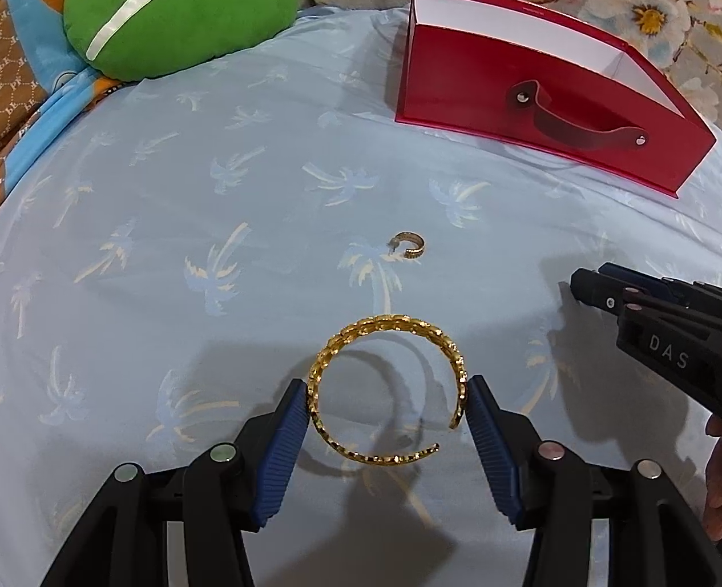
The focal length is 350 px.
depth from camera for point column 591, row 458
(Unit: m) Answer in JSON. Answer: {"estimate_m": 0.130}
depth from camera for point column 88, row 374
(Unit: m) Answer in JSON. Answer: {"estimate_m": 0.142}
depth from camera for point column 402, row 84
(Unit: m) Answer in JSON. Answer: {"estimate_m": 0.270}
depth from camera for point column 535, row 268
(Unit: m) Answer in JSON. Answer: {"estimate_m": 0.191}
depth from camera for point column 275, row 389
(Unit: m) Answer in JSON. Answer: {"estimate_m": 0.148}
